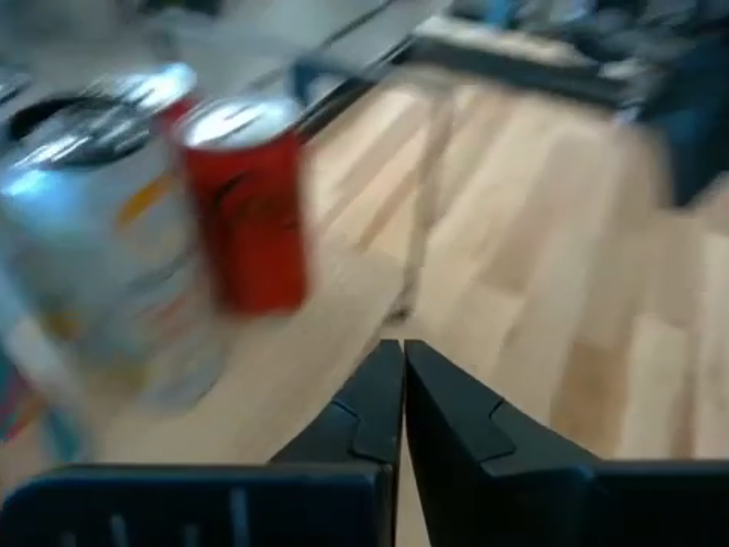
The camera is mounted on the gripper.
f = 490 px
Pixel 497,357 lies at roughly 35 centimeters from the camera.
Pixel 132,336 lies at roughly 22 centimeters from the camera.
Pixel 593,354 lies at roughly 36 centimeters from the camera.
